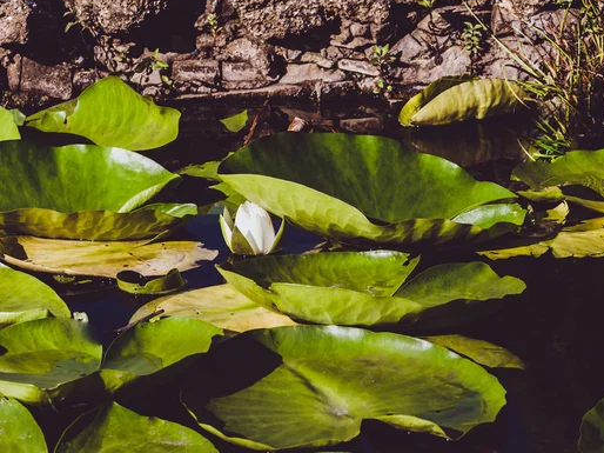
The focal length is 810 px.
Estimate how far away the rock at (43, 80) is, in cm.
425.0
